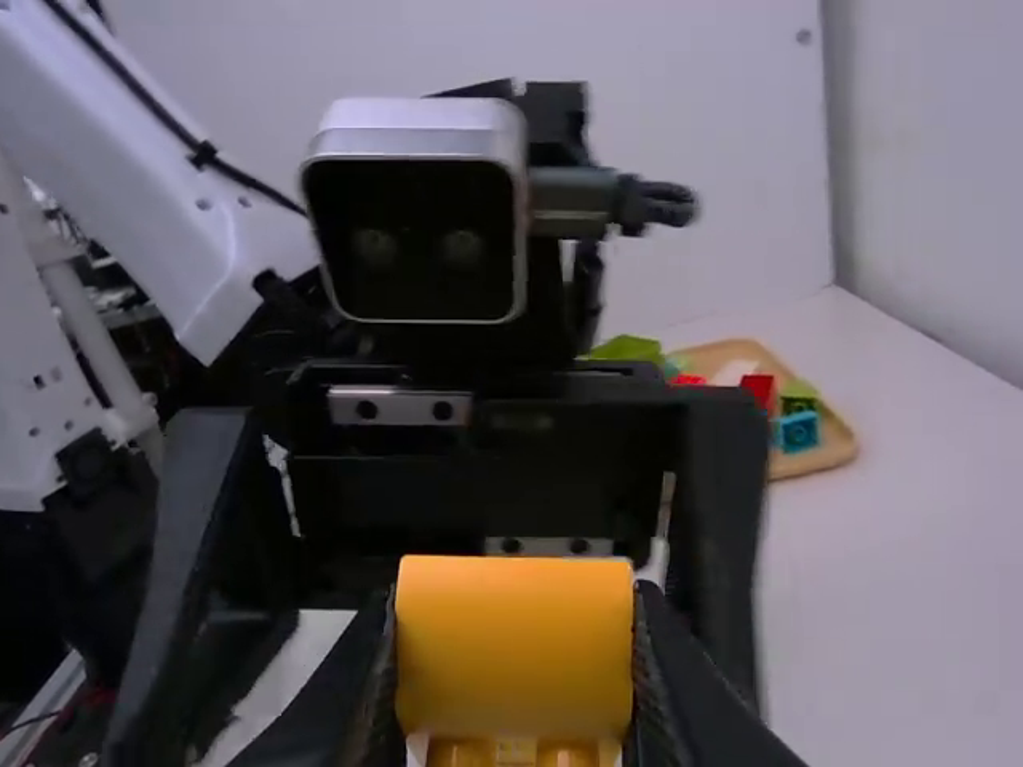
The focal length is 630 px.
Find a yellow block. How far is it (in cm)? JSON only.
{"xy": [513, 646], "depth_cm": 7.9}
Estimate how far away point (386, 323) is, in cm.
12.7
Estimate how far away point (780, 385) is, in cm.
62.1
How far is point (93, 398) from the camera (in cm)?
36.1
